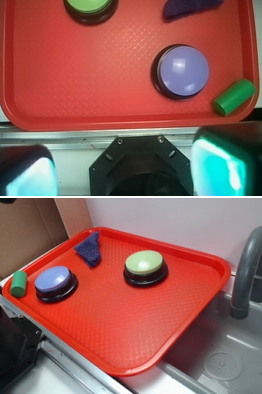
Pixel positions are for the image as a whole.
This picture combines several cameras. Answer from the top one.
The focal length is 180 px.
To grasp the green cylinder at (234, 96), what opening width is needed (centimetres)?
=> 3.1 cm
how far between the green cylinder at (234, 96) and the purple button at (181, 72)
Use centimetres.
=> 9.2 cm
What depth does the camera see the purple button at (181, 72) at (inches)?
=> 10.3 in
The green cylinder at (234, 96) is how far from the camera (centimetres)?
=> 27.1 cm
